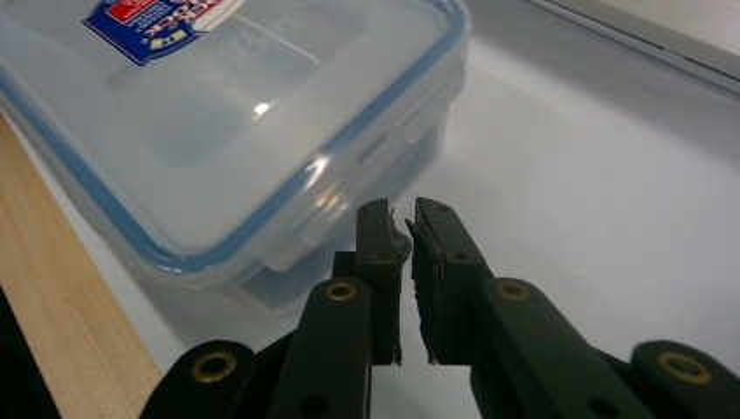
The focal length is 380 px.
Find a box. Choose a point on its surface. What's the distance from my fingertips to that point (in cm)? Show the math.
Where the fingertips would meet: pixel (399, 231), depth ≈ 11.2 cm
Box: pixel (217, 112), depth ≈ 11.4 cm
Forward = object depth - fingertip depth = 11.4 - 11.2 = 0.2 cm
Right of the fingertips ≈ -5.5 cm
Down from the fingertips ≈ -3.6 cm
Straight-line distance = sqrt(forward^2 + right^2 + down^2) = sqrt(0.2^2 + (-5.5)^2 + (-3.6)^2) = 6.6 cm
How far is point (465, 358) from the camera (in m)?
0.078
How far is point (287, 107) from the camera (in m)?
0.113
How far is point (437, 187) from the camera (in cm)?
17.0
